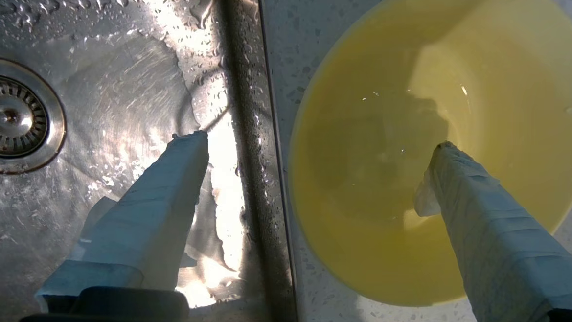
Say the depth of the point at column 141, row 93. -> about 35.5 cm
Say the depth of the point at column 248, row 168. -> about 38.6 cm
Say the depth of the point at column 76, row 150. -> about 35.9 cm
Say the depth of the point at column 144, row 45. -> about 34.5 cm
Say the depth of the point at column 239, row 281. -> about 40.3 cm
